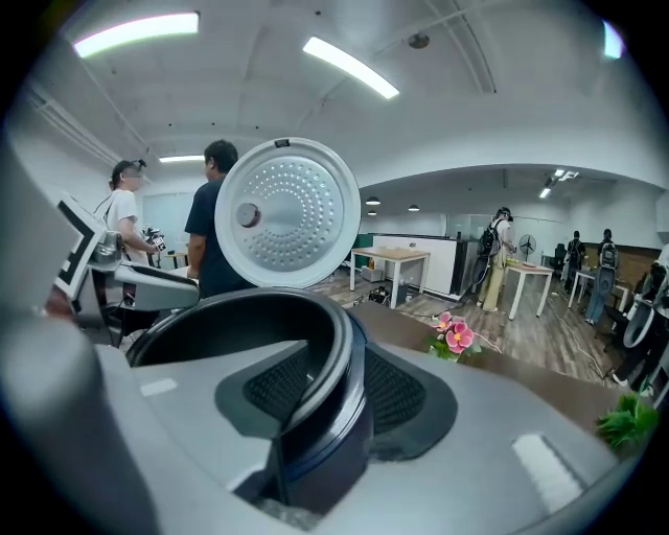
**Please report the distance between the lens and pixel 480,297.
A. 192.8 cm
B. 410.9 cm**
A. 192.8 cm

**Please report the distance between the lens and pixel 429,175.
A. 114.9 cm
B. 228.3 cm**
B. 228.3 cm

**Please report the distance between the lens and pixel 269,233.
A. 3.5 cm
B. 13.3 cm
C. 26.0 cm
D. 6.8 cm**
C. 26.0 cm

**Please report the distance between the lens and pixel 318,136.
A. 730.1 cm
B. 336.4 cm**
B. 336.4 cm

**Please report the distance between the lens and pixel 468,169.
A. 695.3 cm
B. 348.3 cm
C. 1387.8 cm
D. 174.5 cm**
D. 174.5 cm

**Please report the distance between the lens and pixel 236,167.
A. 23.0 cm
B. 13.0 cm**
A. 23.0 cm

